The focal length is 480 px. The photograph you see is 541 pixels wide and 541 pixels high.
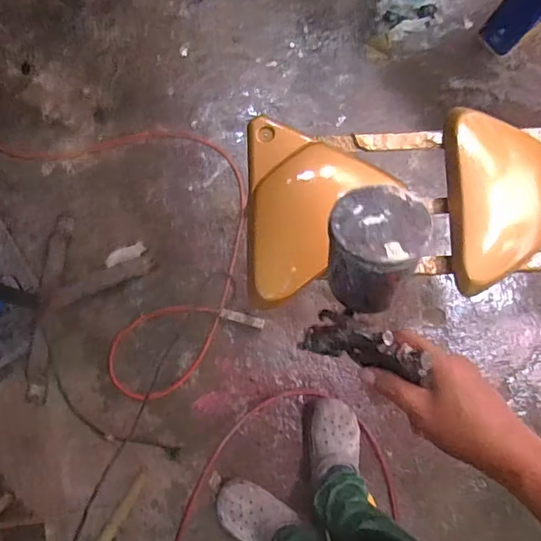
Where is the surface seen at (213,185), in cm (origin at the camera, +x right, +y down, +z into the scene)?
(-15.7, -23.0, 128.9)

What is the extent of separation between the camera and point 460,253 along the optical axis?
66.4 cm

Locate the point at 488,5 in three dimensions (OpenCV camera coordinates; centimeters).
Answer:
(61.2, -75.3, 141.4)

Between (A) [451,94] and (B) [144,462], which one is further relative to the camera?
(A) [451,94]

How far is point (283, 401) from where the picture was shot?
117.7cm

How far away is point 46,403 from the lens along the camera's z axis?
1.145 metres

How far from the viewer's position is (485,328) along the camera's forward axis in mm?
1235

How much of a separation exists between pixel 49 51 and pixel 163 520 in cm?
125.0

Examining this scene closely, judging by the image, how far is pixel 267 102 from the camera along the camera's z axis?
1.288m

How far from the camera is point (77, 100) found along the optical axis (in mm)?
1258

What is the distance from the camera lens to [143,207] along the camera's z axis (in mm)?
1262

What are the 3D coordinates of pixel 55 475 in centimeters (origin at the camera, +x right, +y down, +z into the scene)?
(-51.1, 48.6, 111.0)

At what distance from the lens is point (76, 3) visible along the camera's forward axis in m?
1.314

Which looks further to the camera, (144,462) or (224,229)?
(224,229)

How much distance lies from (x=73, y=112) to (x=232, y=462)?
99.0cm

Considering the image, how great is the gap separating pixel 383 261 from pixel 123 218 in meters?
1.003

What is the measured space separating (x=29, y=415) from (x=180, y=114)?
2.834 feet

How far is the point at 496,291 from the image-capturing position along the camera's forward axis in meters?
1.239

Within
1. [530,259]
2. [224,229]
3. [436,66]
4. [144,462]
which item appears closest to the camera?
[530,259]

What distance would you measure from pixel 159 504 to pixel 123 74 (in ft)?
3.640

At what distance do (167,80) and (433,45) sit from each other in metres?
0.747

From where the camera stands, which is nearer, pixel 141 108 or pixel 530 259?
pixel 530 259

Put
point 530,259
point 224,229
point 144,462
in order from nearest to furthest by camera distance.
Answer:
point 530,259
point 144,462
point 224,229
